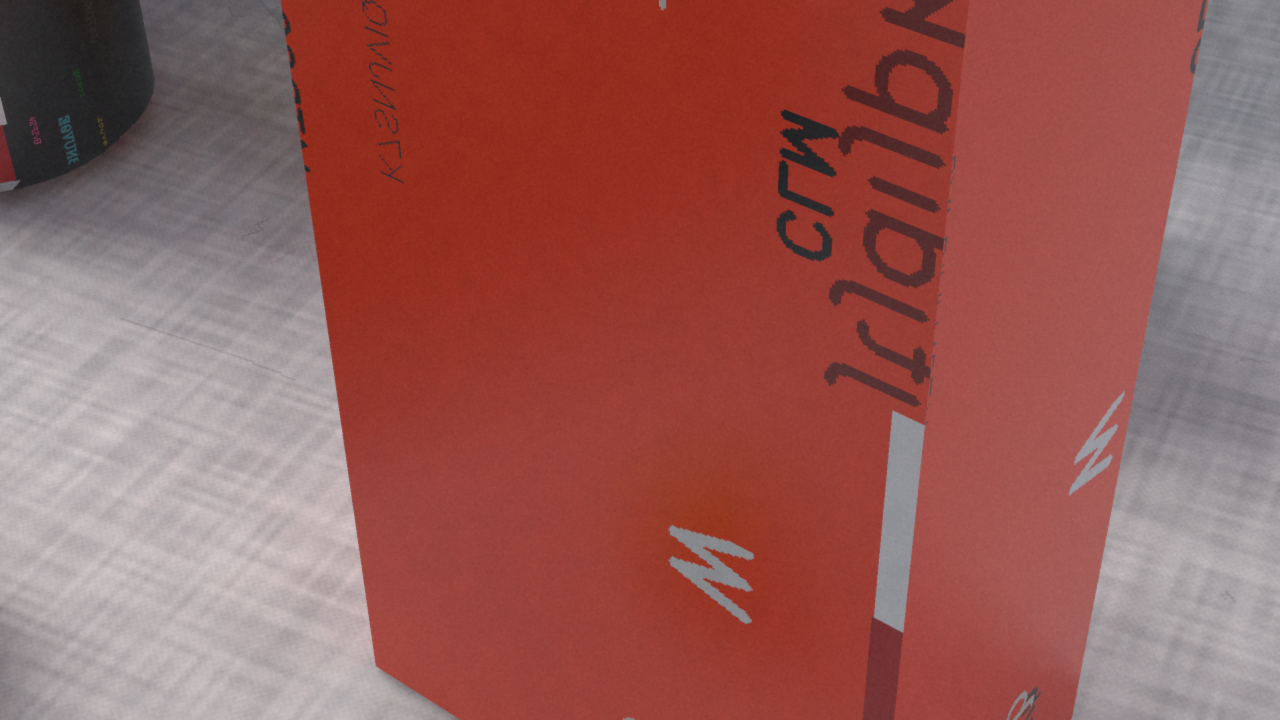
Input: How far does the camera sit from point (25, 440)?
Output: 15.4 inches.
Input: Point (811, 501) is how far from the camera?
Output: 9.6 inches.
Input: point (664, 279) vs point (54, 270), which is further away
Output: Point (54, 270).
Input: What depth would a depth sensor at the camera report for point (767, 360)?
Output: 9.3 inches.
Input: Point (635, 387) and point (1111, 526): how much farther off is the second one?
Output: 4.5 inches.
